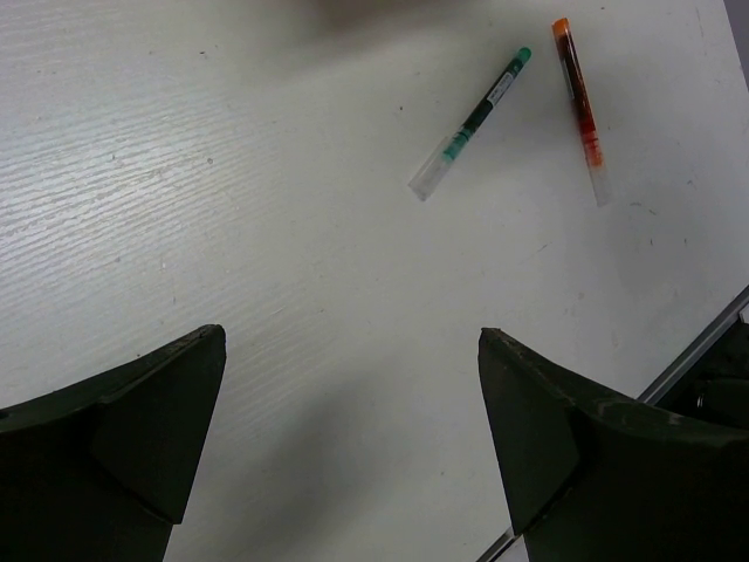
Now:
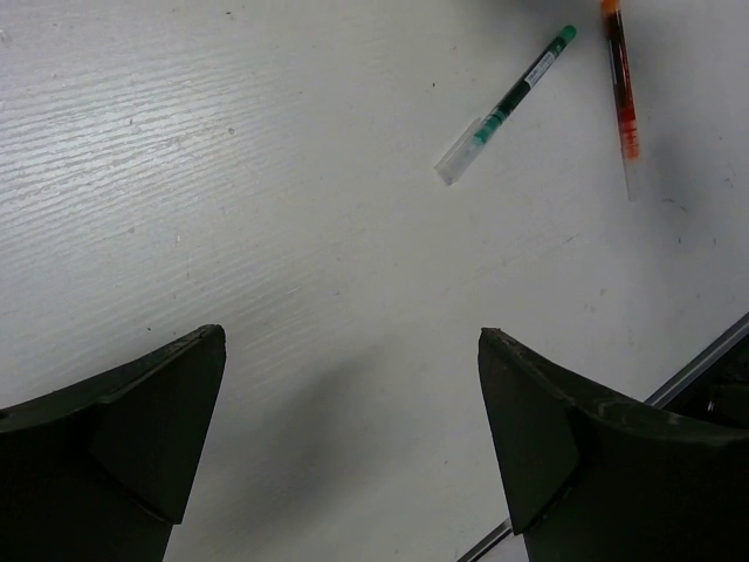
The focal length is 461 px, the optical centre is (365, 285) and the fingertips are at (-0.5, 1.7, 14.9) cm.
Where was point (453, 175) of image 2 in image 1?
[426, 191]
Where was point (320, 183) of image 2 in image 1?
[298, 205]
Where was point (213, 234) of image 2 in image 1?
[198, 260]
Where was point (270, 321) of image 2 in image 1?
[258, 341]
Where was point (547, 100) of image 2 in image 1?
[509, 115]
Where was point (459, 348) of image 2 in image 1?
[445, 358]
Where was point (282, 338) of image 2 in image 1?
[270, 357]
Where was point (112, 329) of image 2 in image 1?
[102, 357]
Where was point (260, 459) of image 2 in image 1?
[256, 480]
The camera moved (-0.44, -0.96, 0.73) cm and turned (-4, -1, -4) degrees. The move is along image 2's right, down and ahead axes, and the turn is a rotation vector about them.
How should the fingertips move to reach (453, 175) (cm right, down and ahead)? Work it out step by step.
In image 1: (426, 191)
Lens distortion: small
Without the rotation = (426, 191) rotated by (4, 1, 4) degrees = (443, 162)
Shift in y = 162 − 175 = -13 px
Pixels from centre = 162 − 285 = -123 px
Depth = (focal length × move down − pixels from centre × move ahead) / shift = (461 × (-0.96) − (-123) × 0.73) / (-13) = (-442.56 − (-89.79)) / (-13) = -352.77 / (-13) = 27.1 cm
Right of the camera = (x − centre x) × depth / focal length = (453 − 365) × 27.1 / 461 = 5.2 cm
Down from the camera = (y − centre y) × depth / focal length = (175 − 285) × 27.1 / 461 = -6.5 cm
Offset = (right, down, depth) − fingertips = (5.2, -6.5, 27.1) − (-0.5, 1.7, 14.9) = (5.7, -8.2, 12.2) cm
Would the fingertips close on that exact spot? no
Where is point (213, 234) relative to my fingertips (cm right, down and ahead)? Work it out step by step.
In image 1: (198, 260)
Lens distortion: small
Without the rotation = (198, 260) rotated by (4, 1, 4) degrees = (209, 216)
Shift in y = 216 − 234 = -18 px
Pixels from centre = 216 − 285 = -69 px
Depth = (focal length × move down − pixels from centre × move ahead) / shift = (461 × (-0.96) − (-69) × 0.73) / (-18) = (-442.56 − (-50.37)) / (-18) = -392.19 / (-18) = 21.8 cm
Right of the camera = (x − centre x) × depth / focal length = (213 − 365) × 21.8 / 461 = -7.2 cm
Down from the camera = (y − centre y) × depth / focal length = (234 − 285) × 21.8 / 461 = -2.4 cm
Offset = (right, down, depth) − fingertips = (-7.2, -2.4, 21.8) − (-0.5, 1.7, 14.9) = (-6.7, -4.1, 6.9) cm
Would the fingertips close on that exact spot? no
